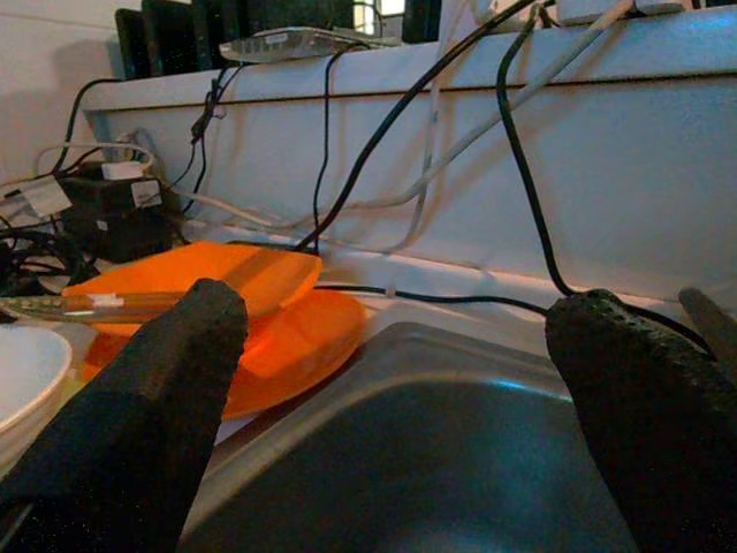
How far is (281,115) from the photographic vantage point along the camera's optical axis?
0.511m

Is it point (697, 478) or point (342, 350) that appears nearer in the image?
point (697, 478)

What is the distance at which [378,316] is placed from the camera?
43.8 centimetres

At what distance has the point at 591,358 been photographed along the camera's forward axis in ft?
0.280

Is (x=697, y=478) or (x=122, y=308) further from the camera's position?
(x=122, y=308)

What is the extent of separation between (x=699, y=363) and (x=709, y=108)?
0.311 metres

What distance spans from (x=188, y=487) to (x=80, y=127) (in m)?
0.853

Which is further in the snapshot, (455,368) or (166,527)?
(455,368)

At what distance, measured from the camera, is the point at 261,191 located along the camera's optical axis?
0.569 metres

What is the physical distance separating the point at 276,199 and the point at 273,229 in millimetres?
37

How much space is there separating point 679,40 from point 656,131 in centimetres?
5.6

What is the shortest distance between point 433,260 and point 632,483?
397 millimetres

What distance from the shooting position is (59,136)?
0.735 metres

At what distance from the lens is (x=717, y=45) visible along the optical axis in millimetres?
280

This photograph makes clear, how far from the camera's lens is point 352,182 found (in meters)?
0.392

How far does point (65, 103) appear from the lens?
2.414 ft

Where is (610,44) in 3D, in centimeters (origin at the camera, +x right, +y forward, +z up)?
(16.6, 30.8, 15.2)

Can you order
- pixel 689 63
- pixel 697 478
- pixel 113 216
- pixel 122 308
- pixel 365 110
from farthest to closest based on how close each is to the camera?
pixel 113 216 > pixel 365 110 > pixel 122 308 > pixel 689 63 > pixel 697 478

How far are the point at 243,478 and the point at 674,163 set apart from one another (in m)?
0.347

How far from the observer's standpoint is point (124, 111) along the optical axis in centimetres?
70.0

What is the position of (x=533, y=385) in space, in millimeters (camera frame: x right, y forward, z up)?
(124, 337, -86)

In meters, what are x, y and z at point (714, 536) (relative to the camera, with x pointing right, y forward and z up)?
(0.046, 0.061, -0.035)

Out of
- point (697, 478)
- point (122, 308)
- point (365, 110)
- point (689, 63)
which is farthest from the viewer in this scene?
point (365, 110)
